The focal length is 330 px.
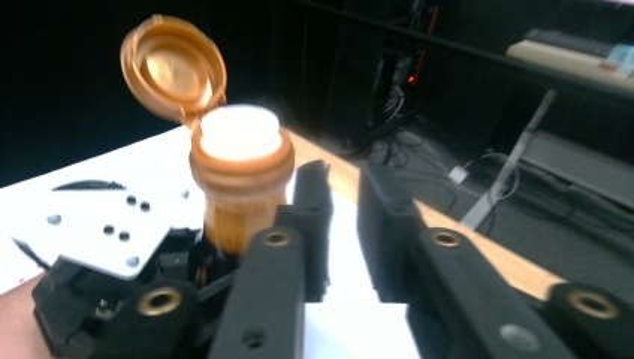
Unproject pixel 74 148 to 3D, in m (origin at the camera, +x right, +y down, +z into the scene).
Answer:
(-0.686, -0.086, 0.913)

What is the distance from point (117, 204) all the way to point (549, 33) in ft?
4.677

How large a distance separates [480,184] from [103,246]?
1.801m

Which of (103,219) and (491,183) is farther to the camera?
(491,183)

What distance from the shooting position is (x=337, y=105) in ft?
5.046

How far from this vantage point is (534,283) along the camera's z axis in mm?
393

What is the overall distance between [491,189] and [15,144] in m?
1.725

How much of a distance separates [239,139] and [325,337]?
0.799ft

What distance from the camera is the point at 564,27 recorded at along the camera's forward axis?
4.637ft

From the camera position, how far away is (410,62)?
181.9cm

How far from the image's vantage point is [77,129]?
0.891 meters

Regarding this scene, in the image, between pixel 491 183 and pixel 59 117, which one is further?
pixel 491 183

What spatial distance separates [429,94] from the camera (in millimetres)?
1919

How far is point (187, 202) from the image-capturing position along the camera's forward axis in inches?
7.10

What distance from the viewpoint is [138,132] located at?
1037mm

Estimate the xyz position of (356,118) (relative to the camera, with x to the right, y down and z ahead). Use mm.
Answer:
(200, -300, 1620)

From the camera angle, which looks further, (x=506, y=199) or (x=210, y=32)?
(x=506, y=199)

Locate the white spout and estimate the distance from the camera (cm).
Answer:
[238, 130], 12.3 cm
